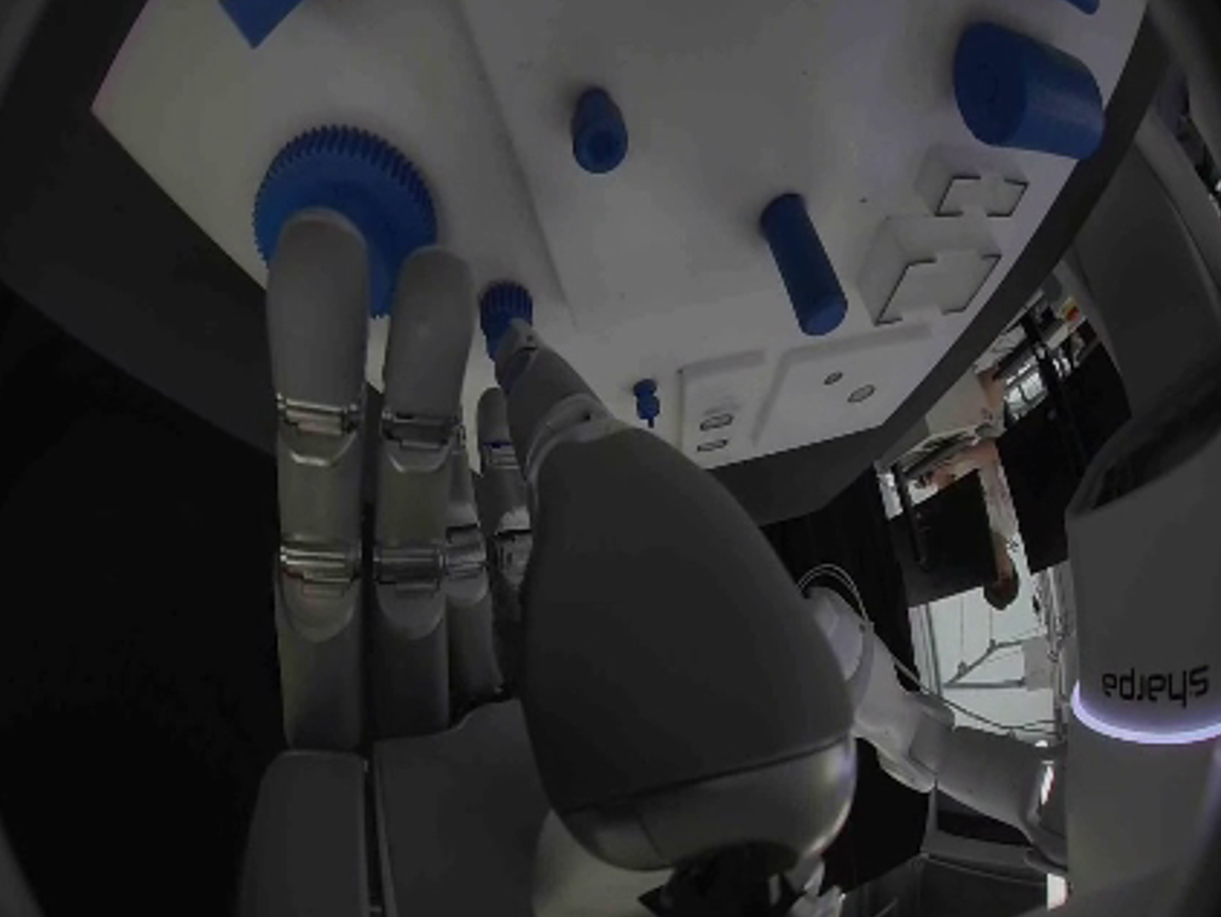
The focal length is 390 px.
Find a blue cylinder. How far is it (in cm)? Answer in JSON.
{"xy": [811, 279], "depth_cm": 9.7}
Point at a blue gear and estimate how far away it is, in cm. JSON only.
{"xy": [351, 175], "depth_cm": 8.5}
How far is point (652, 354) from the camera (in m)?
0.198
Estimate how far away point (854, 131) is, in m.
0.083
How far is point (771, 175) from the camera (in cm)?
9.8
